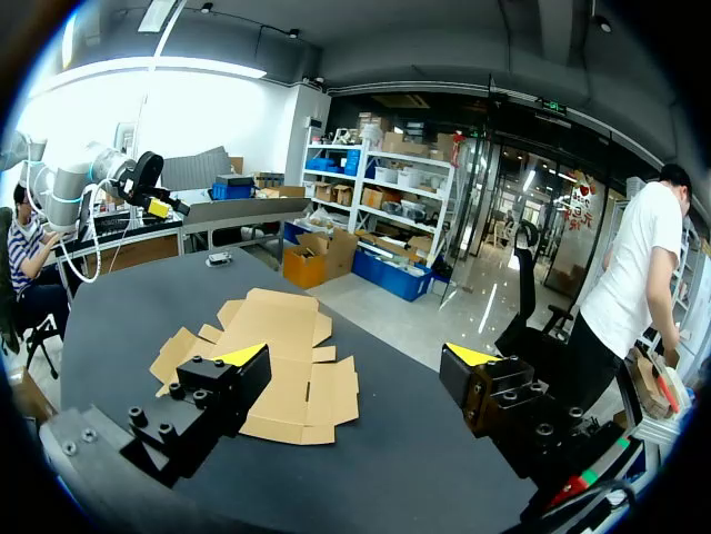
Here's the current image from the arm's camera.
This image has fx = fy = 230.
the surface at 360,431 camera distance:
28.7 centimetres
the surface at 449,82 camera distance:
204.8 centimetres
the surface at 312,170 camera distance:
330.4 centimetres
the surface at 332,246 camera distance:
227.9 centimetres
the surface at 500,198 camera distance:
422.9 centimetres
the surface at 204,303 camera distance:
48.7 centimetres
